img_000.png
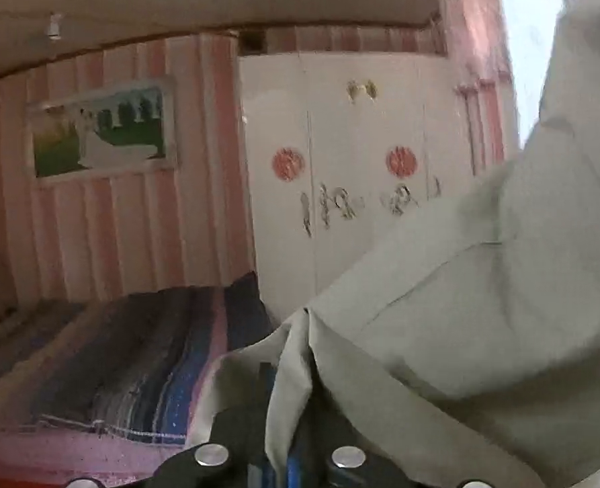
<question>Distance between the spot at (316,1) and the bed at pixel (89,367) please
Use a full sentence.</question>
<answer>In the real scene, the spot at (316,1) and the bed at pixel (89,367) are separated by 9 feet, point to point.</answer>
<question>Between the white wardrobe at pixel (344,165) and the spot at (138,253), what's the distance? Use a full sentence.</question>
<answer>The estimated distance from the spot at (138,253) to the white wardrobe at pixel (344,165) is 6 feet.</answer>
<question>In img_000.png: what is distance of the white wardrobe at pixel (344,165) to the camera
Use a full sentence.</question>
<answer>The distance from the camera to the white wardrobe at pixel (344,165) is 9 feet.</answer>
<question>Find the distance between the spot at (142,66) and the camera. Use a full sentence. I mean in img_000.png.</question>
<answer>Measured from the camera, the spot at (142,66) is 10 feet away.</answer>
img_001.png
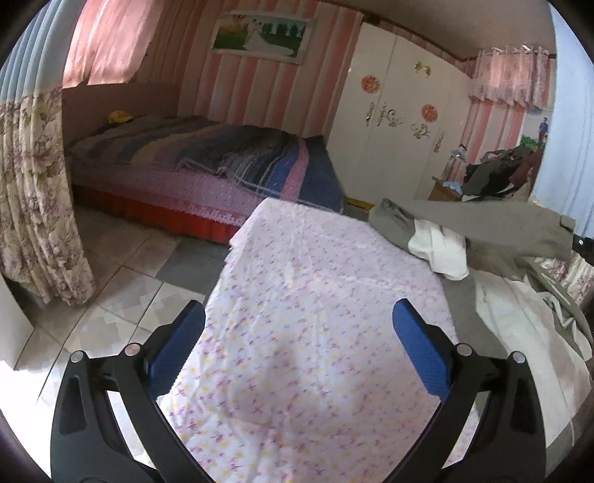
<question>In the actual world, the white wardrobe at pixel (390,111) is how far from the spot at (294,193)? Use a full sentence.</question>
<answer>The distance from the white wardrobe at pixel (390,111) to the spot at (294,193) is 6 feet.</answer>
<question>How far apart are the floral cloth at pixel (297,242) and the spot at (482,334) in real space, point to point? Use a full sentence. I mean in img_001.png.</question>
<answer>distance from the floral cloth at pixel (297,242) to the spot at (482,334) is roughly 1 foot</answer>
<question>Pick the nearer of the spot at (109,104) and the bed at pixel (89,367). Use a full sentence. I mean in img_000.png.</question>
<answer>Checking the spot at (109,104) against the bed at pixel (89,367), the one with less depth is the bed at pixel (89,367).</answer>
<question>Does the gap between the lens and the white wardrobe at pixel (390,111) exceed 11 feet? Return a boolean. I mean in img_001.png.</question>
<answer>False</answer>
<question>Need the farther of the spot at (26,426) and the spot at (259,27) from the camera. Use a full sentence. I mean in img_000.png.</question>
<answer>Of the spot at (26,426) and the spot at (259,27), the more remote from the camera is the spot at (259,27).</answer>
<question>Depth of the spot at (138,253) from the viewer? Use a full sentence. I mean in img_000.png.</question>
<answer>Seen from the camera, the spot at (138,253) lies at a depth of 10 feet.</answer>
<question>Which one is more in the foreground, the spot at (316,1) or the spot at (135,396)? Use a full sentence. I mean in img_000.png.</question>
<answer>In the comparison between the spot at (316,1) and the spot at (135,396), the closer to the camera is the spot at (135,396).</answer>
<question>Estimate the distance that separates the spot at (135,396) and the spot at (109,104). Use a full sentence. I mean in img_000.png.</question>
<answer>The spot at (109,104) lies at a distance from the spot at (135,396) of about 8 feet.</answer>
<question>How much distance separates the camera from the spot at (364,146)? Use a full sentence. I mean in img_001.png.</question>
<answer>The spot at (364,146) has a depth from the camera of 8 feet.</answer>
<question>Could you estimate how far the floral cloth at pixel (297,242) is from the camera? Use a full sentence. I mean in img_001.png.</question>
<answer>The camera sees the floral cloth at pixel (297,242) at a depth of 1 foot.</answer>
